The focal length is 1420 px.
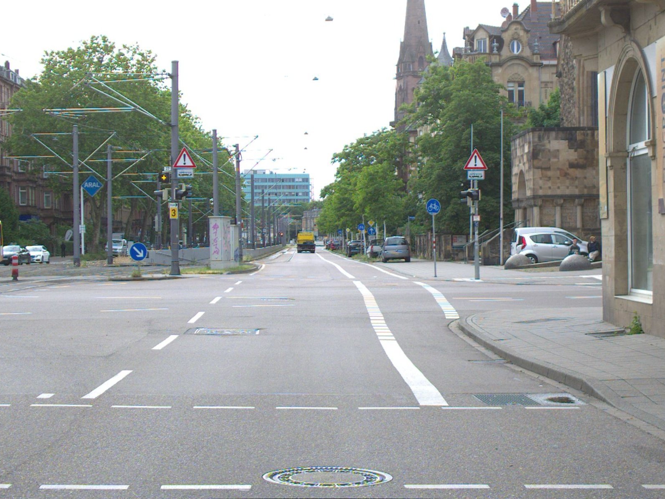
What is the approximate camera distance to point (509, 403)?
507 inches

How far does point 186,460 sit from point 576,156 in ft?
211

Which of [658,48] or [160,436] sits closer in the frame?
[160,436]

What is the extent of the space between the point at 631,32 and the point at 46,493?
566 inches

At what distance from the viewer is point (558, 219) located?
72418mm

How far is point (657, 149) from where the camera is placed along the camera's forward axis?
1995 centimetres

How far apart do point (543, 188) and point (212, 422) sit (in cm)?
6226

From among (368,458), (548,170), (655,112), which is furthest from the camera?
(548,170)

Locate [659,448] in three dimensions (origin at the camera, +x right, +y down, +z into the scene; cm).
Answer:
(228, 138, 994)

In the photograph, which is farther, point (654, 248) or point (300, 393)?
point (654, 248)

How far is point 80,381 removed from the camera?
14544 mm

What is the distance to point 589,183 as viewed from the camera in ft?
236

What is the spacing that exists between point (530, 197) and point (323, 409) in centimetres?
6583

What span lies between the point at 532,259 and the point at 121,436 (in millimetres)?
52856

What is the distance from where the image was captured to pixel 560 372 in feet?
50.9

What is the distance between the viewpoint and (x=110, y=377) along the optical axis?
14968 mm

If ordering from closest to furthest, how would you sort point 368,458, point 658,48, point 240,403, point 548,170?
point 368,458, point 240,403, point 658,48, point 548,170

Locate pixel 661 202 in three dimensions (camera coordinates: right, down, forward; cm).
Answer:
(486, -69, 2111)

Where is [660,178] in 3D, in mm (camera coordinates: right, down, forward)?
(4812, -1038, 20972)

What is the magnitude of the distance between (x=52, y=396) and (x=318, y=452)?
411 centimetres

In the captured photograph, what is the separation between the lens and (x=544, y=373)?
1632cm

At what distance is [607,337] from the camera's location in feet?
64.0

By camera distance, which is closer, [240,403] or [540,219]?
[240,403]
